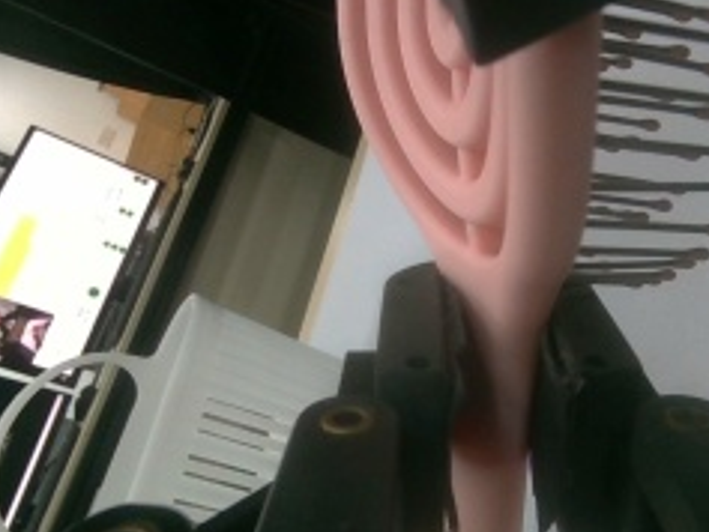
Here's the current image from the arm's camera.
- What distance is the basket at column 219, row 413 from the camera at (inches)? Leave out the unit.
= 8.9
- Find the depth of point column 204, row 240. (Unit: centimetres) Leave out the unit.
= 153.7
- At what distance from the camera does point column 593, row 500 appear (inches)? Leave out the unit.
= 2.9
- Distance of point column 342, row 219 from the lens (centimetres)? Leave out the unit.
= 55.3
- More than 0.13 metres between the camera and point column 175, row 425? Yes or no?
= yes
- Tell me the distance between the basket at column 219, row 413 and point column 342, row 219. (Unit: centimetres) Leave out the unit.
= 34.2
